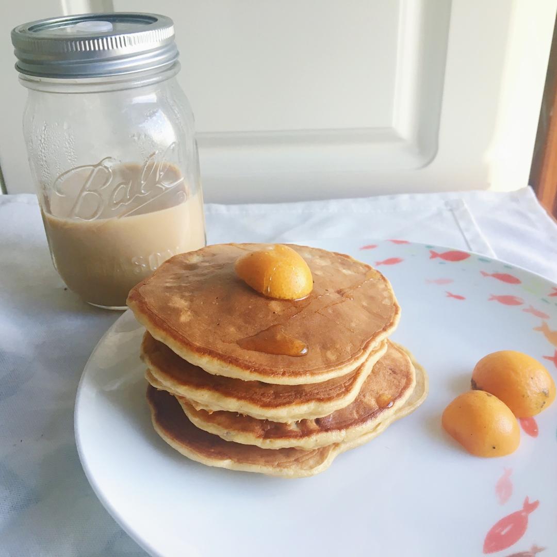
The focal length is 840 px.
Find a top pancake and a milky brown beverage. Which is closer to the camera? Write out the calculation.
Top pancake: at (241, 313), depth ≈ 32.6 cm
Milky brown beverage: at (119, 226), depth ≈ 38.8 cm
Comparison: 32.6 < 38.8
Closer to the camera: top pancake
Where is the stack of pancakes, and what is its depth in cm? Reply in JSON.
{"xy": [272, 362], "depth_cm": 31.0}
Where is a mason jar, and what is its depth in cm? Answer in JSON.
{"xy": [110, 148], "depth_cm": 40.7}
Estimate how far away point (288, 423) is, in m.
0.319
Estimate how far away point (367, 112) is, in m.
0.530
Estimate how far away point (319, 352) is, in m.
0.316
